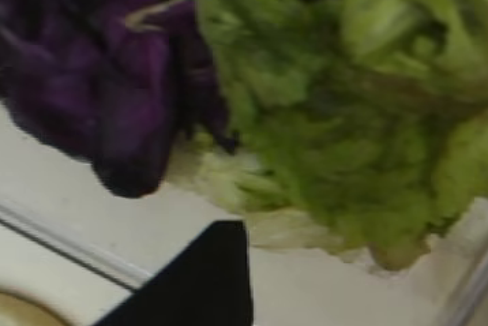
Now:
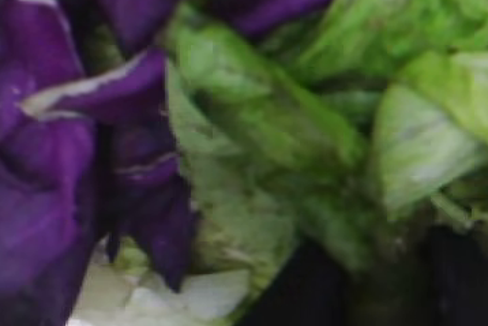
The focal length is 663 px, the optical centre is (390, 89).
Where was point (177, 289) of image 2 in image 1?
[232, 153]
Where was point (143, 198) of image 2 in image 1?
[204, 93]
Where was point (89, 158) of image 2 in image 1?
[166, 63]
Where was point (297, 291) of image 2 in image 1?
on the gripper
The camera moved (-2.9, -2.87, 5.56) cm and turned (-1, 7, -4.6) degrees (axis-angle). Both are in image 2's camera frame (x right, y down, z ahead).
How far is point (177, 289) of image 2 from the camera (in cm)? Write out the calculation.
Match in image 1: (232, 153)
Lens distortion: small
Without the rotation = (232, 153) rotated by (1, -7, 4.6) degrees = (139, 127)
Parallax in y = 127 - 289 = -162 px
Pixels from centre = 127 - 89 = 38 px
Depth = (focal length × move down - pixels from centre × move ahead) / parallax = (663 × (-2.87) - 38 × 5.56) / (-162) = (-1902.81 - 211.28) / (-162) = -2114.09 / (-162) = 13.0 cm
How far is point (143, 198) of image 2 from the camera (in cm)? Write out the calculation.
Match in image 1: (204, 93)
Lens distortion: small
Without the rotation = (204, 93) rotated by (1, -7, 4.6) degrees = (114, 62)
Parallax in y = 62 - 198 = -136 px
Pixels from centre = 62 - 89 = -27 px
Depth = (focal length × move down - pixels from centre × move ahead) / parallax = (663 × (-2.87) - (-27) × 5.56) / (-136) = (-1902.81 - (-150.12)) / (-136) = -1752.69 / (-136) = 12.9 cm
